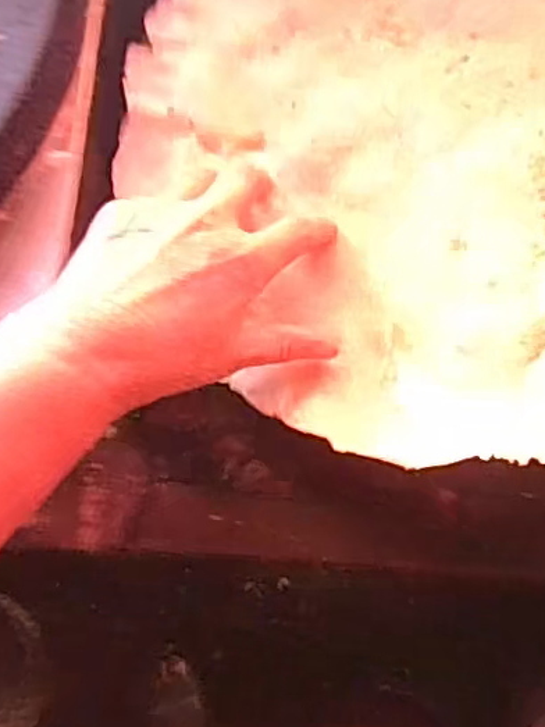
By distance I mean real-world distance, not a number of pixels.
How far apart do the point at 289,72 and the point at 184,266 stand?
17.1 centimetres

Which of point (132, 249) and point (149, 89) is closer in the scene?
point (132, 249)

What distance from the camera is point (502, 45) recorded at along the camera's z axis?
434mm

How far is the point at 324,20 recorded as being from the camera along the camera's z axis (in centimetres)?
45.7

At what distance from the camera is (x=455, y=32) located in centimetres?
44.2

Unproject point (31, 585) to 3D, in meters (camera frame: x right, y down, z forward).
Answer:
(-0.337, 0.314, 1.131)

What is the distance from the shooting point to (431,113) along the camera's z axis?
1.403 ft

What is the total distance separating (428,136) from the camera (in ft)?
1.392

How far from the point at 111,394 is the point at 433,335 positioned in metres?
0.162

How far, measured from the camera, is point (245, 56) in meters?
0.455

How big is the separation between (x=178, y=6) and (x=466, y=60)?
16.5cm

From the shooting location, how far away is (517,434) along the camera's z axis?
352 millimetres

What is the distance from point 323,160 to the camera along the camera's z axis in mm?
434

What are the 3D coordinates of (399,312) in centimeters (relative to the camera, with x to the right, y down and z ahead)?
(6.6, -2.6, 40.0)

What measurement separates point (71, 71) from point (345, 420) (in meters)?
0.244

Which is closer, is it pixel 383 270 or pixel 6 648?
pixel 383 270

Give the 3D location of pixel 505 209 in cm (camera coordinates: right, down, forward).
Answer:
(12.1, -8.0, 40.2)

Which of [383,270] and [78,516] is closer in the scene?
[383,270]

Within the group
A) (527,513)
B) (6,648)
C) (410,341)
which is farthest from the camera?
(6,648)

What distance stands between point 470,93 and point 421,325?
5.35 inches

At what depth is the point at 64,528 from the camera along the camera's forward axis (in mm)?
455

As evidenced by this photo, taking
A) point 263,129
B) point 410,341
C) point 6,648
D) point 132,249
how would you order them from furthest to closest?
point 6,648 → point 263,129 → point 410,341 → point 132,249

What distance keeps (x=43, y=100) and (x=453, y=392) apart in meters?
0.263
